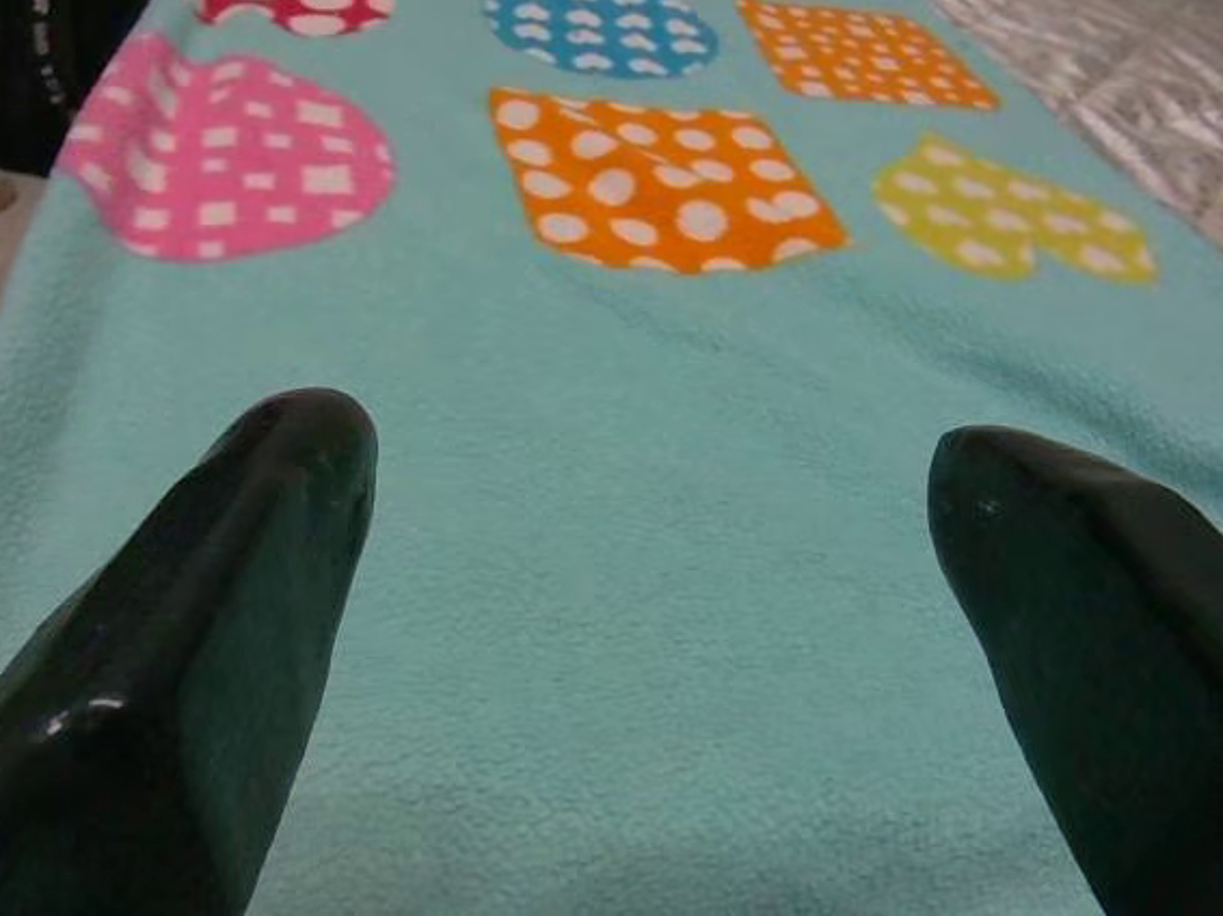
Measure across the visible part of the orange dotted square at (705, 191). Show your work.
Real size ≈ 13.3 cm
Edge pixels: (516, 173), (825, 204)
Size in the image = √((825 - 516)² + (204 - 173)²) = 311 px
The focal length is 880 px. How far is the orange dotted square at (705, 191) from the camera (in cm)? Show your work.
Distance = focal length × real size / size in the image = 880 × 13.3 / 311 = 37.6 cm
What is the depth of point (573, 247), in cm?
32.1
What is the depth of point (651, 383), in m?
0.27
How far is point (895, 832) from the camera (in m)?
0.18
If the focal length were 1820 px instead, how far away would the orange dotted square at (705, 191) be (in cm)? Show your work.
Distance = focal length × real size / size in the image = 1820 × 13.3 / 311 = 77.8 cm
